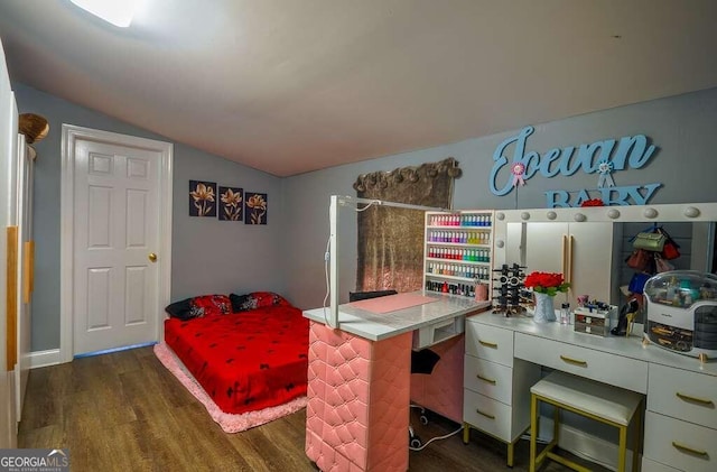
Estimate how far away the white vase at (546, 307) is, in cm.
192.5
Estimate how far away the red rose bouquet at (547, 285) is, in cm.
189.8
